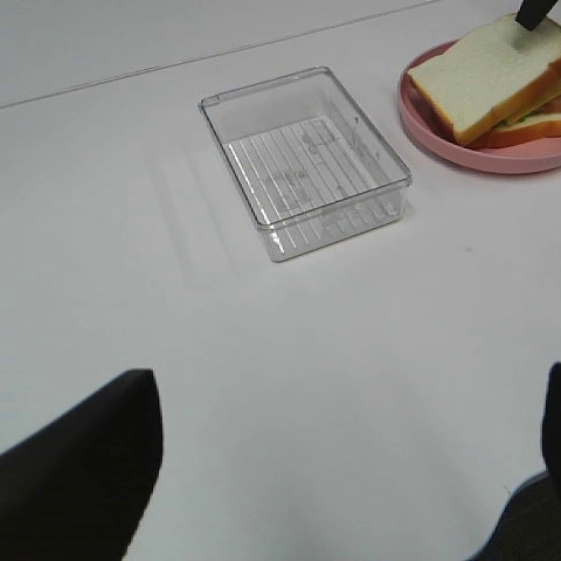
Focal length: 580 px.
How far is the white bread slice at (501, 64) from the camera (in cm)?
52.9
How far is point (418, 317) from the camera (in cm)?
43.6
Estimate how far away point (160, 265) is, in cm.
48.0
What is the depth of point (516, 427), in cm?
37.6
